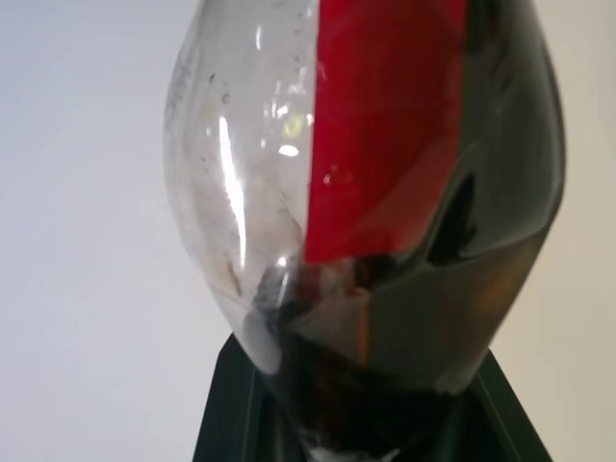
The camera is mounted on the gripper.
The distance of the surface at <110, 318> from the surface at <126, 290> is about 0.027 meters.
Relative to the camera, the surface at <477, 387> sits at a depth of 0.068 meters.
The surface at <514, 409> has a depth from the camera of 0.066 meters.
The distance between the lens and the surface at <126, 290> is 0.306 meters.
